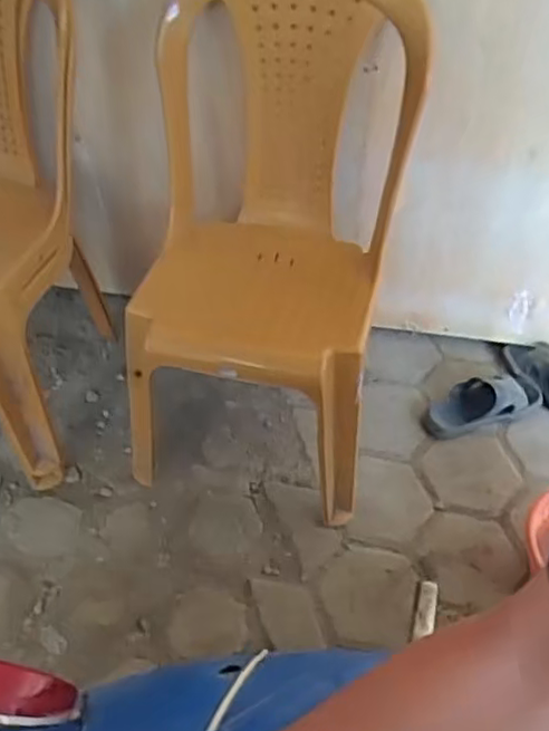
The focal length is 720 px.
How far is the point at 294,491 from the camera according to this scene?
1431mm

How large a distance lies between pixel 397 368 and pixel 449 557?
1.432 feet

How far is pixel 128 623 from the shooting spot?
1.246 metres

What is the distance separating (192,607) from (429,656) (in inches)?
39.43

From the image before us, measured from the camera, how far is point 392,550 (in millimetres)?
1372

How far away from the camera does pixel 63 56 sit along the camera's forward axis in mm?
1192

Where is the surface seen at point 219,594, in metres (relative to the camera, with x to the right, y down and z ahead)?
(-0.098, 0.407, 1.297)

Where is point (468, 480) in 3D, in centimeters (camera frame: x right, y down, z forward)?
(38.8, 23.0, 145.3)

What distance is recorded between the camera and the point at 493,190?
4.210ft

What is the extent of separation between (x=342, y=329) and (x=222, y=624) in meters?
0.558

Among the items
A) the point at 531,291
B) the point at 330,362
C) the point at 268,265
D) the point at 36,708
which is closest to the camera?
the point at 36,708

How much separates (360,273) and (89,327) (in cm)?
74.9

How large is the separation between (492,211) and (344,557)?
0.695 meters

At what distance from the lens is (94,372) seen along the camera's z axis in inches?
64.51

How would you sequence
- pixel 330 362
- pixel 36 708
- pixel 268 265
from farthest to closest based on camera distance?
pixel 268 265 > pixel 330 362 > pixel 36 708

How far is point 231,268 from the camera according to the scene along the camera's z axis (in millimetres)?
1260

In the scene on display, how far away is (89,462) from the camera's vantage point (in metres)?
1.489

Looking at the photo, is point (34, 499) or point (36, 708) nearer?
point (36, 708)

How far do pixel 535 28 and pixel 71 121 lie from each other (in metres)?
0.804

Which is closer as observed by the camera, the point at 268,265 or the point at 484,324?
the point at 268,265

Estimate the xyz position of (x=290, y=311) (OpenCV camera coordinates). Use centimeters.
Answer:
(2.8, -9.3, 125.9)

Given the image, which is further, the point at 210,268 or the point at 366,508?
the point at 366,508

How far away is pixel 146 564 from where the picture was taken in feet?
4.382
